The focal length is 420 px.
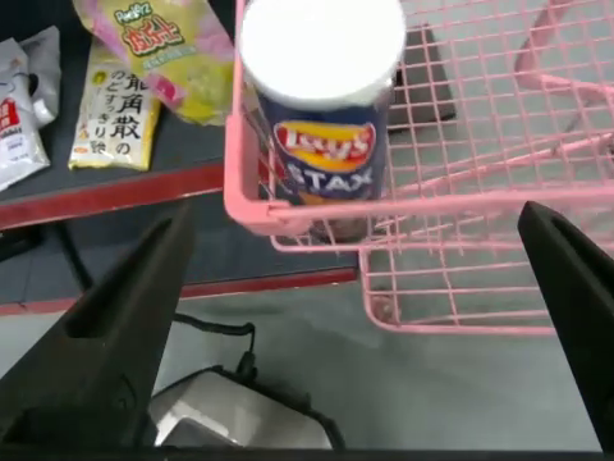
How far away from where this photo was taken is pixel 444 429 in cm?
86.8

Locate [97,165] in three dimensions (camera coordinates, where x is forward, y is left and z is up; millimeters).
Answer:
(594, 290, 89)

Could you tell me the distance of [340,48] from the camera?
0.536 ft

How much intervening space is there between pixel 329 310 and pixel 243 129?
777 mm

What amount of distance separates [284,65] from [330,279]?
75.4 cm

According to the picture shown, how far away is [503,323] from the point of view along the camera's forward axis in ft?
2.729

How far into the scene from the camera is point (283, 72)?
165mm

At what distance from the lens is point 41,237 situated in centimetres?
115.3

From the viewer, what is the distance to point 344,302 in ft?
3.277

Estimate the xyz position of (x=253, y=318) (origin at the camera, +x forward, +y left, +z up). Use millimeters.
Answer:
(1061, 132, -222)

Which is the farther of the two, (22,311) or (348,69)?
(22,311)

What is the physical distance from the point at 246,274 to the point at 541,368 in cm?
64.9

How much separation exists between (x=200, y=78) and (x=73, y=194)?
0.907 feet

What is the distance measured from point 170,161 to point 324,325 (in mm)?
580

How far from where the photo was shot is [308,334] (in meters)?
1.010

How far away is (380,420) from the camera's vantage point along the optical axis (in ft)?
2.995

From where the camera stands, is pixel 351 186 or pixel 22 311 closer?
pixel 351 186

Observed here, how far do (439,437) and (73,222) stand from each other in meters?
1.044

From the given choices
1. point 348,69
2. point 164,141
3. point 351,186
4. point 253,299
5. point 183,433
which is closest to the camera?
point 348,69

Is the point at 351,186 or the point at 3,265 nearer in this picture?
the point at 351,186

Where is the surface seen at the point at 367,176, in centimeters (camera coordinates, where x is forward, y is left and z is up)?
(23.5, -3.4, 3.0)

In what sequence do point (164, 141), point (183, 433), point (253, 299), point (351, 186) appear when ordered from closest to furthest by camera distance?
1. point (351, 186)
2. point (164, 141)
3. point (183, 433)
4. point (253, 299)

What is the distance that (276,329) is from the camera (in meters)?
1.037
